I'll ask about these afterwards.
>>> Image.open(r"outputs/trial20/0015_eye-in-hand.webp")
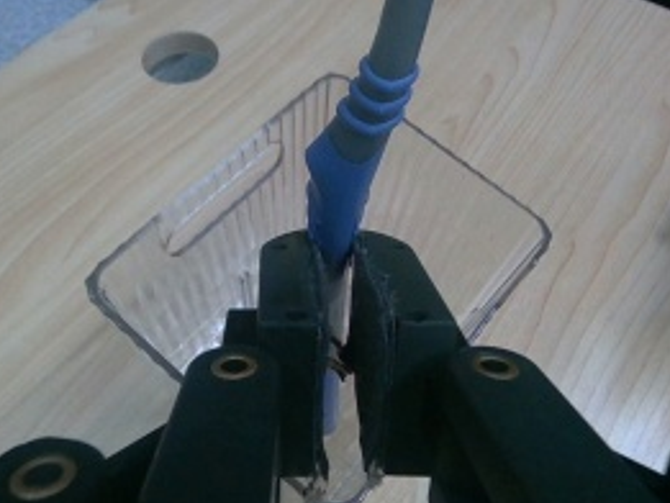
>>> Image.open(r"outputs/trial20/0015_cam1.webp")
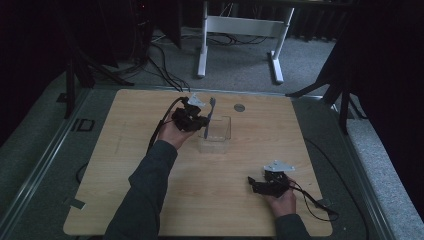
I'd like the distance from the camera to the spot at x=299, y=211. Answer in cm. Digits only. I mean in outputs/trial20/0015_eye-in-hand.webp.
22.6
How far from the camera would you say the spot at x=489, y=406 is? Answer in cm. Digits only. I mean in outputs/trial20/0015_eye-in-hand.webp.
6.7
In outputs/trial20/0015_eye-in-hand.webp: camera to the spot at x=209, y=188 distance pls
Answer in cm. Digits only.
16.6
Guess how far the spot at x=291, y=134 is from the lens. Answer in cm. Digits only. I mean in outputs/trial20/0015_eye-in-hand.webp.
18.7
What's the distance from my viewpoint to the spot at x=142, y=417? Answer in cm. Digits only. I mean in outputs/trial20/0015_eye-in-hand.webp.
23.8
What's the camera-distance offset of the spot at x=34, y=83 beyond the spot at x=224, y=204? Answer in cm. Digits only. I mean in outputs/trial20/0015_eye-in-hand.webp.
16.1
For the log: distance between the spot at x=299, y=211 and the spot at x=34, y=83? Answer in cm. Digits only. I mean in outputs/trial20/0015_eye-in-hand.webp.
22.8
